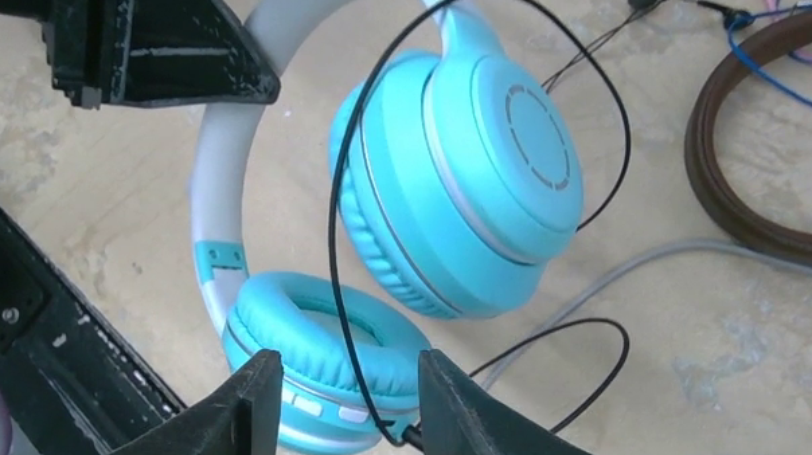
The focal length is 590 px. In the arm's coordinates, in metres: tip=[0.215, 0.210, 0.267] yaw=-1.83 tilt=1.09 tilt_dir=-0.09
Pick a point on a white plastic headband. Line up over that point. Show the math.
White plastic headband: at (274, 24)
Spot straight below the gripper: (400, 368)
Gap right in the image ~ -0.057 m
Gap up in the image ~ 0.152 m
Image right, in the arm's axes = (cos(yaw), sin(yaw)) = (cos(-1.83), sin(-1.83)) = (-0.256, -0.967)
Image up, in the arm's axes = (-sin(yaw), cos(yaw)) = (0.967, -0.256)
Move = gap right * image right + gap up * image up = -0.057 * (-0.256, -0.967) + 0.152 * (0.967, -0.256) = (0.162, 0.016) m
Target = tip + move = (0.215, 0.210) + (0.162, 0.016) = (0.377, 0.226) m
Distance to move = sqrt(0.162**2 + 0.016**2) = 0.163 m
Lined up before the move (within 0.02 m)? 0.163 >= 0.02, so no
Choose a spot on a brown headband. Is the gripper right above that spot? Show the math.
Brown headband: at (797, 31)
Spot straight below the gripper: (400, 368)
Gap right in the image ~ 0.198 m
Gap up in the image ~ 0.197 m
Image right, in the arm's axes = (cos(yaw), sin(yaw)) = (cos(-1.83), sin(-1.83)) = (-0.256, -0.967)
Image up, in the arm's axes = (-sin(yaw), cos(yaw)) = (0.967, -0.256)
Move = gap right * image right + gap up * image up = 0.198 * (-0.256, -0.967) + 0.197 * (0.967, -0.256) = (0.140, -0.242) m
Target = tip + move = (0.215, 0.210) + (0.140, -0.242) = (0.355, -0.032) m
Distance to move = sqrt(0.140**2 + (-0.242)**2) = 0.280 m
Lined up (within 0.02 m)? 0.280 >= 0.02, so no
